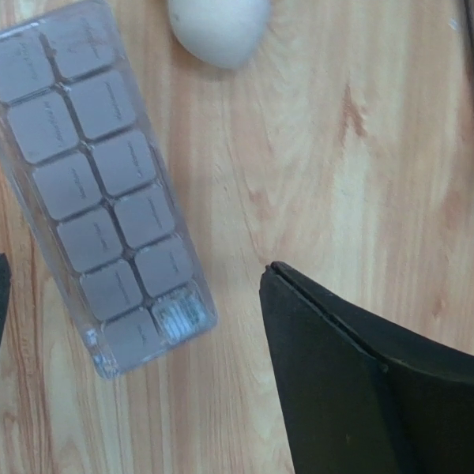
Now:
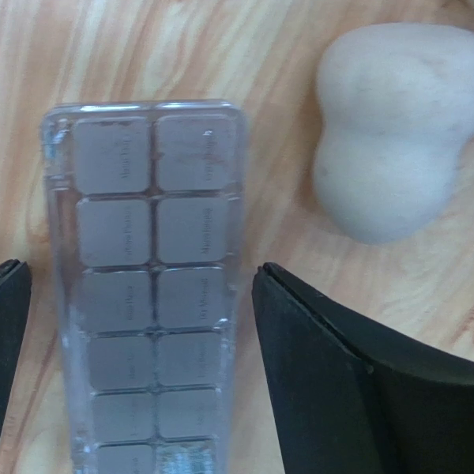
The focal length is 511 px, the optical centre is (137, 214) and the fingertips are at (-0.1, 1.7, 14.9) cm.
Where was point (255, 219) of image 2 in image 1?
[149, 88]
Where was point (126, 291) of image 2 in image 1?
[71, 174]
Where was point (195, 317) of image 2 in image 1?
[134, 178]
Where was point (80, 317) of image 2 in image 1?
[42, 211]
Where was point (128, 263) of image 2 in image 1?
[63, 149]
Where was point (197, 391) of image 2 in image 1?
[162, 242]
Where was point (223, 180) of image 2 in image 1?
[109, 55]
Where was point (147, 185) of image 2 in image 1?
[53, 78]
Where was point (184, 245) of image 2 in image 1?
[101, 118]
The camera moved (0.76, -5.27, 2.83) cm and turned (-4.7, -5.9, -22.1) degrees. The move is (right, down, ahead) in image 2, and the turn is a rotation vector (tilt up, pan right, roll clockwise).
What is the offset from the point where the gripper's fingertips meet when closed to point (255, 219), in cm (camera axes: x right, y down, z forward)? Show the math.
Same point in image 1: (149, 88)
Lens distortion: small
Corrected for the turn = (149, 88) rotated by (4.7, 5.9, 22.1) degrees = (258, 66)
Shift in y = 66 - 219 = -153 px
Pixels from centre = 66 - 214 = -148 px
Depth = (focal length * move down - pixels from centre * move ahead) / shift = (511 * (-5.27) - (-148) * 2.83) / (-153) = (-2692.97 - (-418.84)) / (-153) = -2274.13 / (-153) = 14.9 cm
Right of the camera = (x - centre x) * depth / focal length = (255 - 137) * 14.9 / 511 = 3.4 cm
Down from the camera = (y - centre y) * depth / focal length = (219 - 214) * 14.9 / 511 = 0.1 cm
From the fingertips = (right, down, depth) - fingertips = (3.4, 0.1, 14.9) - (-0.1, 1.7, 14.9) = (3.5, -1.6, 0.0) cm
Between the fingers? maybe
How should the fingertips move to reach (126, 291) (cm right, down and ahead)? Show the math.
Same point in image 1: (71, 174)
Lens distortion: small
Corrected for the turn = (71, 174) rotated by (4.7, 5.9, 22.1) degrees = (150, 121)
Shift in y = 121 - 291 = -170 px
Pixels from centre = 121 - 214 = -93 px
Depth = (focal length * move down - pixels from centre * move ahead) / shift = (511 * (-5.27) - (-93) * 2.83) / (-170) = (-2692.97 - (-263.19)) / (-170) = -2429.78 / (-170) = 14.3 cm
Right of the camera = (x - centre x) * depth / focal length = (126 - 137) * 14.3 / 511 = -0.3 cm
Down from the camera = (y - centre y) * depth / focal length = (291 - 214) * 14.3 / 511 = 2.2 cm
From the fingertips = (right, down, depth) - fingertips = (-0.3, 2.2, 14.3) - (-0.1, 1.7, 14.9) = (-0.2, 0.5, -0.6) cm
Between the fingers? yes
